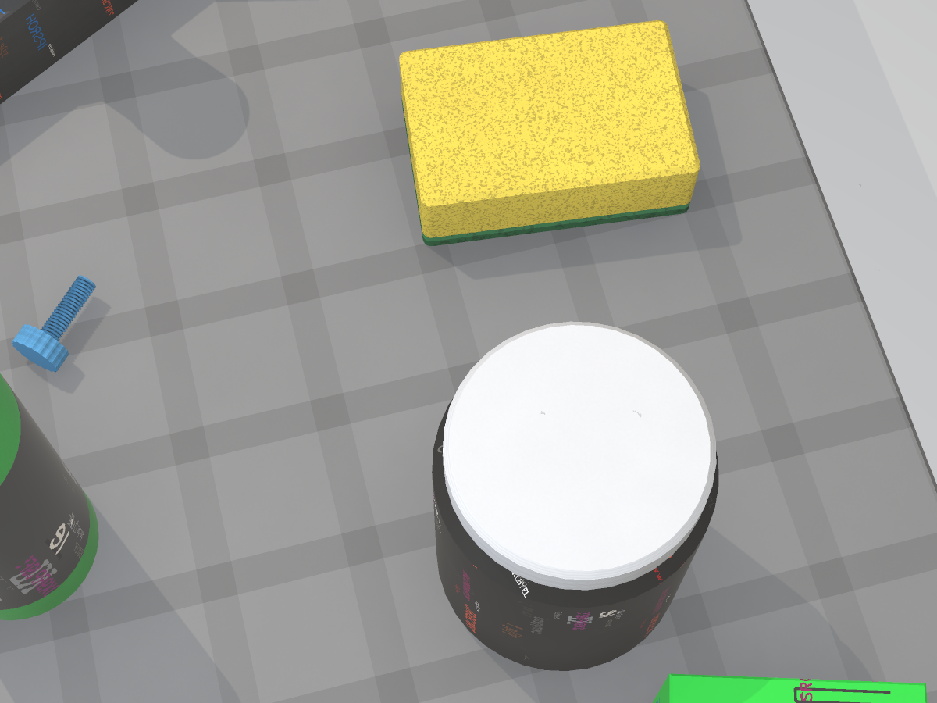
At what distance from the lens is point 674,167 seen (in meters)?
0.577

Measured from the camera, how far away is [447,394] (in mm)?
579

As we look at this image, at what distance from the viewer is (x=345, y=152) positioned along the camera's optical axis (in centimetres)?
61.9

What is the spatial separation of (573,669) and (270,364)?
15.7cm

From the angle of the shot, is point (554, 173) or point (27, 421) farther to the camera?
point (554, 173)

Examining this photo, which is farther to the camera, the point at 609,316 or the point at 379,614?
the point at 609,316

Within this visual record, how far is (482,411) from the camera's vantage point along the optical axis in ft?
1.494

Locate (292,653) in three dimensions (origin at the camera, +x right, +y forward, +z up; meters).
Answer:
(-0.060, 0.542, -0.103)

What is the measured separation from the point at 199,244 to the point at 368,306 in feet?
0.228

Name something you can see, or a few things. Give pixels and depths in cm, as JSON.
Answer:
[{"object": "bolt", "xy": [48, 337], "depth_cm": 56.8}]

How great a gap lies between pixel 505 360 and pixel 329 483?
0.129m

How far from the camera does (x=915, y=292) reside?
1.477 m

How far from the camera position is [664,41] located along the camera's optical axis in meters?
0.598

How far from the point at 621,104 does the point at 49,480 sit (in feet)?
0.812

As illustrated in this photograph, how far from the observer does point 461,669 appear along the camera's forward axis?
1.772 ft

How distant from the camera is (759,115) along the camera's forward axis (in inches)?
24.64

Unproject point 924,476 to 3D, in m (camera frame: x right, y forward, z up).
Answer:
(0.163, 0.568, -0.045)

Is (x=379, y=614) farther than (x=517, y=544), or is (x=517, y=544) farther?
(x=379, y=614)
